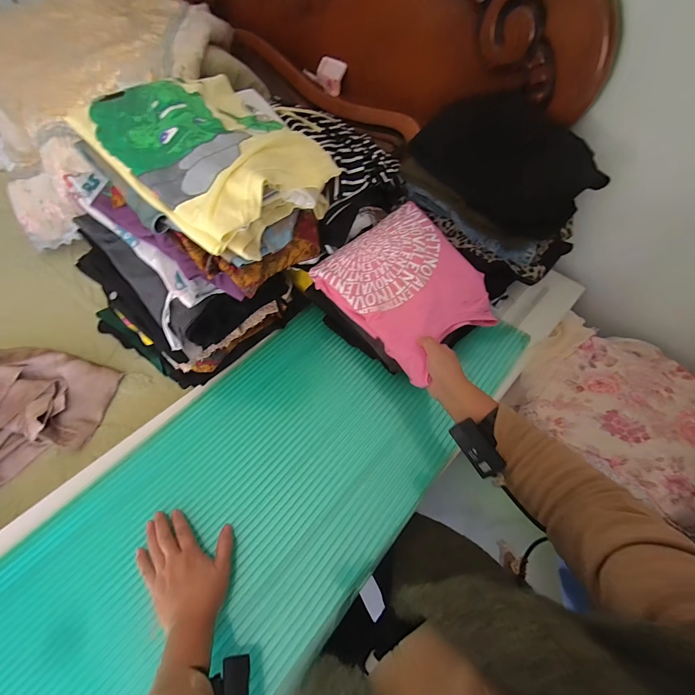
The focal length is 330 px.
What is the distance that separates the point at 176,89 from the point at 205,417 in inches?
20.70

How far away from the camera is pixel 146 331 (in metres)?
0.604

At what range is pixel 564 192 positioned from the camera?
0.604 metres

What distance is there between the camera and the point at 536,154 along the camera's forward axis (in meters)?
0.636

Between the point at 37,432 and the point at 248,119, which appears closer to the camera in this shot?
the point at 248,119

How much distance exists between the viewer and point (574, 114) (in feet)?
1.909

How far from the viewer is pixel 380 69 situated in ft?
2.648

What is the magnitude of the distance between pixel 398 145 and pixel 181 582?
863 millimetres

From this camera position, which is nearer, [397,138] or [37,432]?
[37,432]

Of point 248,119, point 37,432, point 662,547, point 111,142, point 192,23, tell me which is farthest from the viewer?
point 192,23

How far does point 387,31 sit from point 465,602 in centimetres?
104.1

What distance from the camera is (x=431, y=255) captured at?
620mm

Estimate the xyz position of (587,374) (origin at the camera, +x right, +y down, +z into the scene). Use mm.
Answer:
(470, 52, 649)

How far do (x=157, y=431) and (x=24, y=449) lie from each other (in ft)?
0.832

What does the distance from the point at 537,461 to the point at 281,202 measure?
1.631 feet

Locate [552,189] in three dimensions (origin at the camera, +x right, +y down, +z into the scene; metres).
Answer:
(0.385, -0.296, 0.621)

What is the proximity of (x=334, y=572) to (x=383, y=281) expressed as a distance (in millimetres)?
467

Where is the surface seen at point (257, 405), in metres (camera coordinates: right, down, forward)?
(-0.167, 0.108, 0.612)

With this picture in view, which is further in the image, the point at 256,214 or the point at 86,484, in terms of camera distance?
the point at 86,484

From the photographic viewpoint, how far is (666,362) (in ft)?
2.261

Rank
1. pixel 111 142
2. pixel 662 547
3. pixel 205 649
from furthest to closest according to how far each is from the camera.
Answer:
pixel 111 142
pixel 205 649
pixel 662 547

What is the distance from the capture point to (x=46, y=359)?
663 millimetres

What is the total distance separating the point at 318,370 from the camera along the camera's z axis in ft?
2.083
